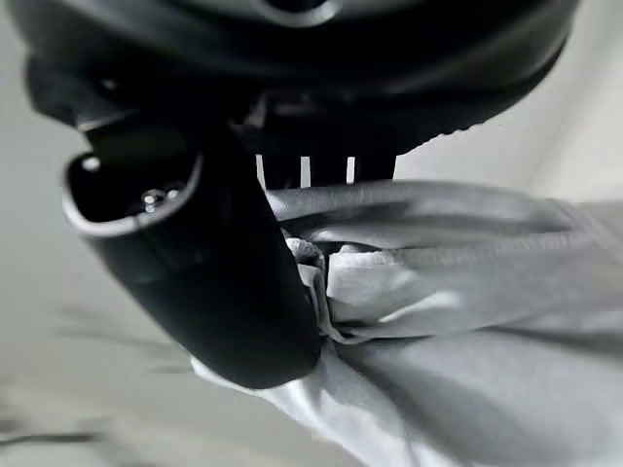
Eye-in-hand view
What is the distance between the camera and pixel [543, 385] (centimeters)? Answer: 12.8 cm
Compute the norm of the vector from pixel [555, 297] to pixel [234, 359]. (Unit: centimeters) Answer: 14.2 cm
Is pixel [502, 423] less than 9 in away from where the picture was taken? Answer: Yes
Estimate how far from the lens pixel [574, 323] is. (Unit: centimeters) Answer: 12.6 cm
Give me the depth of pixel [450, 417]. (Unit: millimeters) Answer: 128 mm
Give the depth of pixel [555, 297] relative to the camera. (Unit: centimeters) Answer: 13.3 cm
